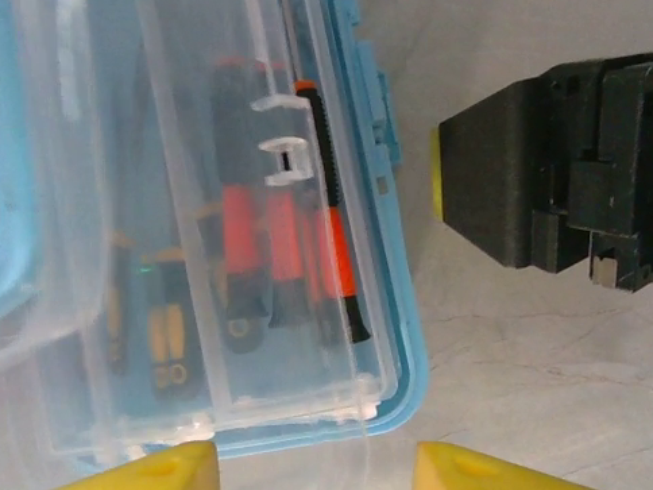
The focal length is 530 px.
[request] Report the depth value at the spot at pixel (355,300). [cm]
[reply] about 19.1 cm
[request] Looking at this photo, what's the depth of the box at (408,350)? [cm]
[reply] about 19.7 cm
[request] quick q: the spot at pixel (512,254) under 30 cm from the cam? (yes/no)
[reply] yes
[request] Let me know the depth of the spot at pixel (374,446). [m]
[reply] about 0.270 m
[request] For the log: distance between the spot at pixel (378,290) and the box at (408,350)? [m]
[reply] about 0.026 m
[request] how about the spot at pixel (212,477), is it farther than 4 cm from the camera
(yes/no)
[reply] yes
